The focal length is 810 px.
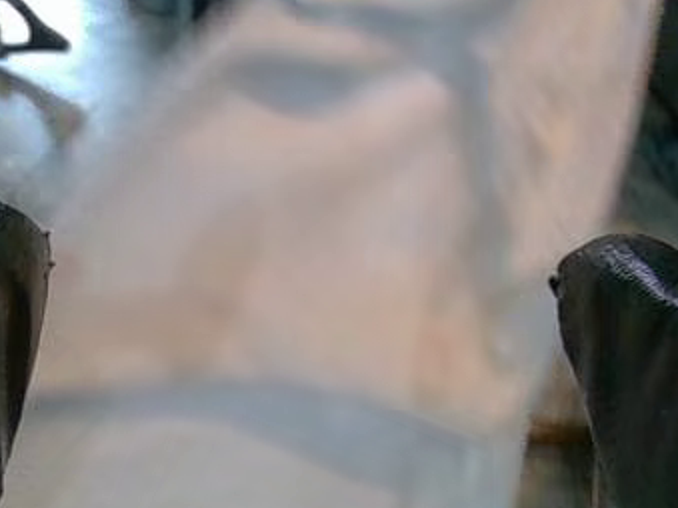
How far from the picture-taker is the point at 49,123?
127.2cm

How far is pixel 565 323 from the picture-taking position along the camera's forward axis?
0.355 feet

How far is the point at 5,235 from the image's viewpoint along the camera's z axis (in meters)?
0.09

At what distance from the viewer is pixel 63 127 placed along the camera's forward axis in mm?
1266
